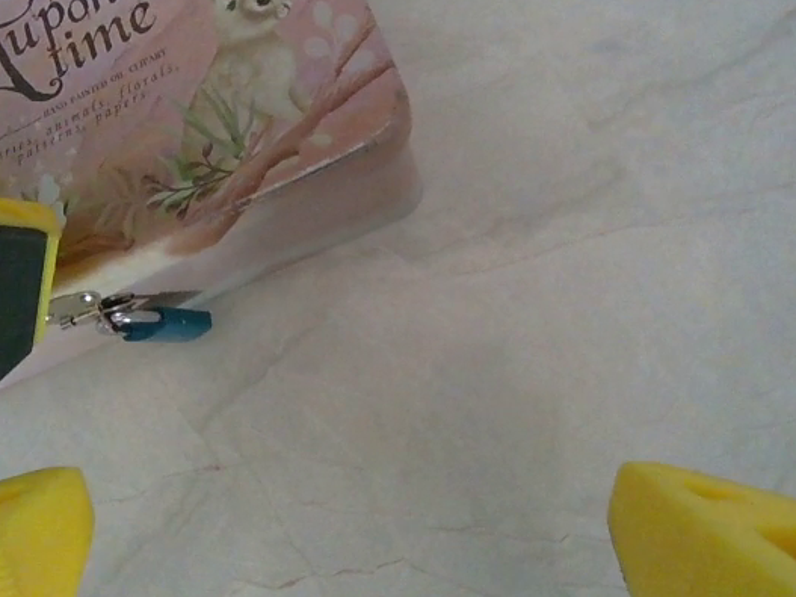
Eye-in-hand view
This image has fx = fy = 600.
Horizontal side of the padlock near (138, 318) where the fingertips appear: right
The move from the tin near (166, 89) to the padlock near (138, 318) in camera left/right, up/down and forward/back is 19 mm to the left, 71 mm down and 29 mm forward.
